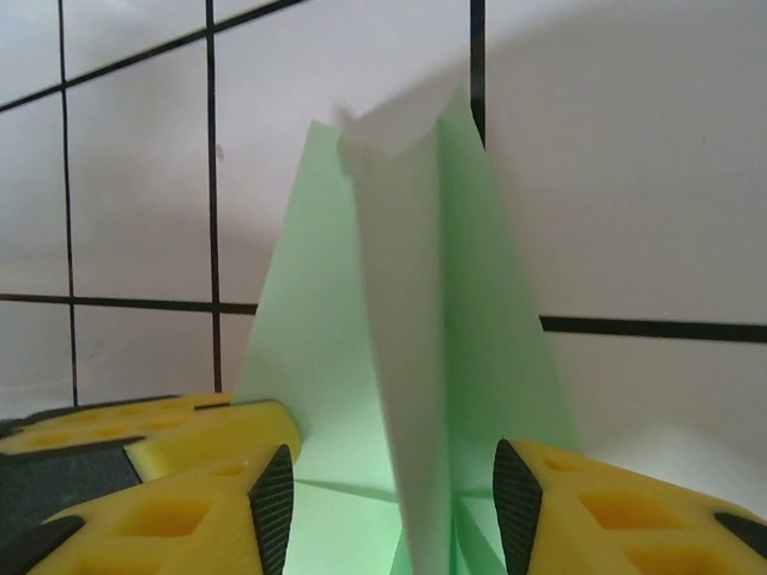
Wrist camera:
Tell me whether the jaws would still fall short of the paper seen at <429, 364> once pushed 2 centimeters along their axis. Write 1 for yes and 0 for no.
1

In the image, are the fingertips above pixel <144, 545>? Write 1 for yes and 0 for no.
1

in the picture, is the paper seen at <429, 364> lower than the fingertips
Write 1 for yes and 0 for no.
0

